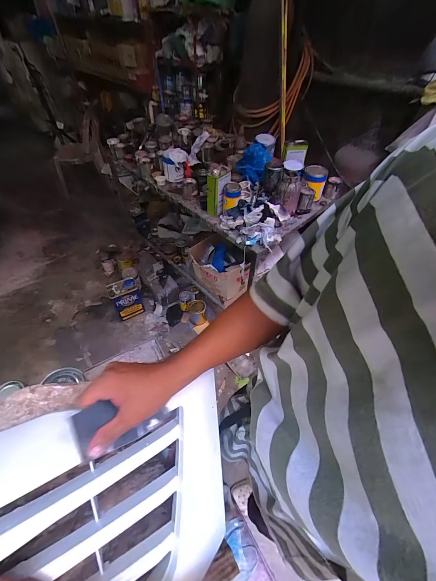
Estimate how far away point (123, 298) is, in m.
1.577
